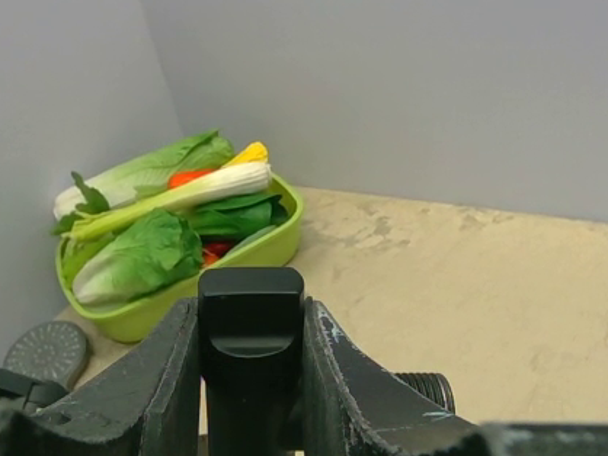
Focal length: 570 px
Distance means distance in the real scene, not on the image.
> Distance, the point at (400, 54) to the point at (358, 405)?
Straight-line distance, the point at (400, 54) to the point at (358, 405): 76.5 centimetres.
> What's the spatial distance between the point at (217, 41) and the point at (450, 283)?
The point at (217, 41) and the point at (450, 283) are 52.9 centimetres apart.
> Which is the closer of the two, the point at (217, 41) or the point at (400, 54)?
Comparing the point at (217, 41) with the point at (400, 54), the nearer to the camera is the point at (400, 54).
